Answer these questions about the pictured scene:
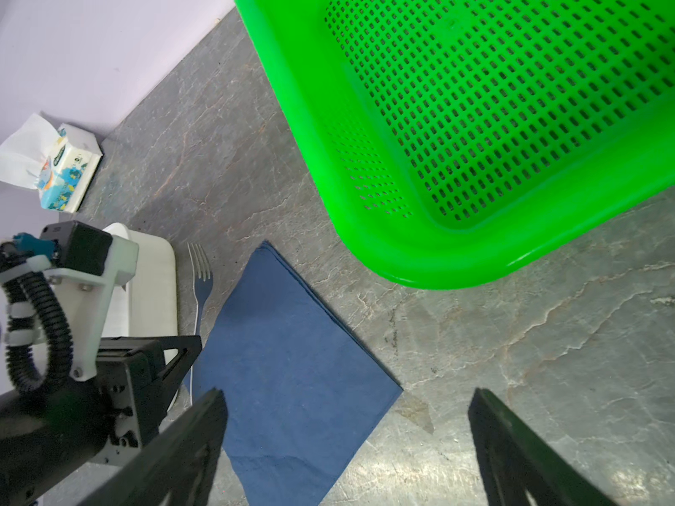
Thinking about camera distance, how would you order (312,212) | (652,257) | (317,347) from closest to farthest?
(652,257)
(317,347)
(312,212)

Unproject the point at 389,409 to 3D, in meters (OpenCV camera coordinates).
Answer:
(0.042, 0.118, 0.233)

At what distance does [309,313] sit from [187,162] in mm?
305

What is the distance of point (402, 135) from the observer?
0.24m

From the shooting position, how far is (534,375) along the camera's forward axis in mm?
186

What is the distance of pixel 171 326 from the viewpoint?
0.38m

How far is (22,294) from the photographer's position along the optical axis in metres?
0.16

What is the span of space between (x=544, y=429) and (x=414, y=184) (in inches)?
7.12

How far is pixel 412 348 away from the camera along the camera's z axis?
22.9cm

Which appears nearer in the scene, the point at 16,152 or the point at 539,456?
the point at 539,456

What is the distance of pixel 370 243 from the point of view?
0.494ft

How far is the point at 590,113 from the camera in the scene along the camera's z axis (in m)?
0.18

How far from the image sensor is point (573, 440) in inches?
6.81

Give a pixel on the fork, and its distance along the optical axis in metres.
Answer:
(201, 281), 0.379 metres

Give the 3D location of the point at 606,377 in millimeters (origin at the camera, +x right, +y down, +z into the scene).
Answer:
(162, 70, 167)

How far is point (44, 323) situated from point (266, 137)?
10.15 inches

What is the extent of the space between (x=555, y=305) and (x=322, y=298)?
18.4 centimetres

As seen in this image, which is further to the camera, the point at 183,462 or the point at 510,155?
the point at 510,155
